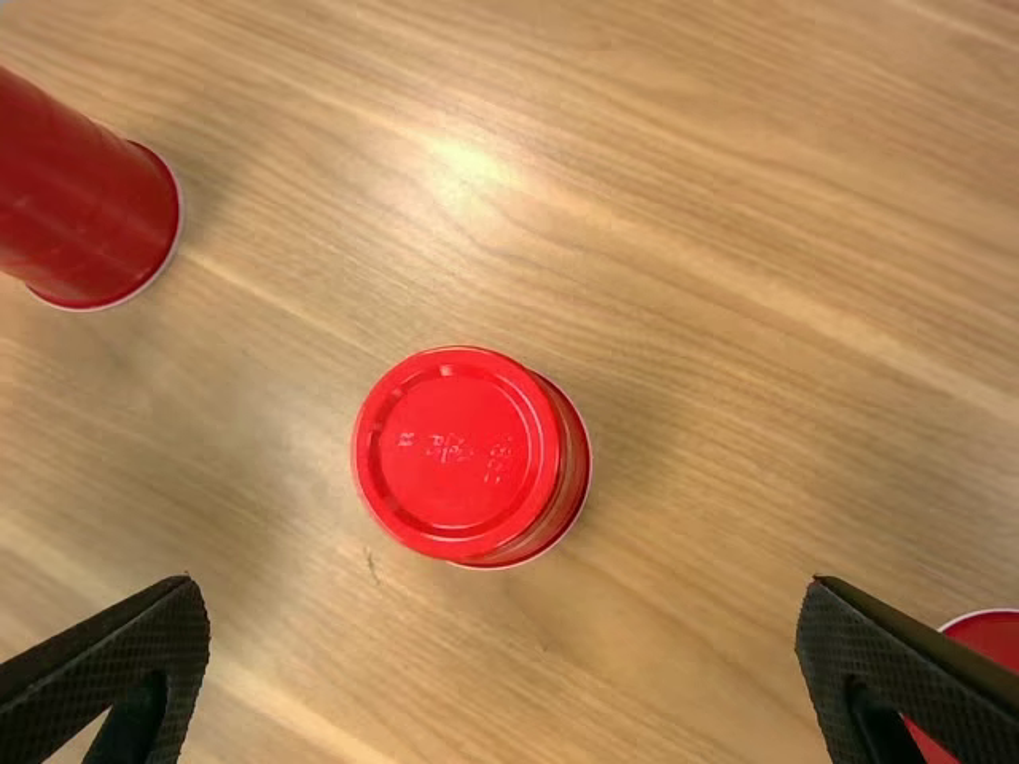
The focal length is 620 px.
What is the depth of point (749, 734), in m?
0.27
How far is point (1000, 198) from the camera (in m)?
0.29
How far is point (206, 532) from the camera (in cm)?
29.5
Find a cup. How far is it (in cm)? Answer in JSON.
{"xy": [472, 449], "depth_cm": 18.0}
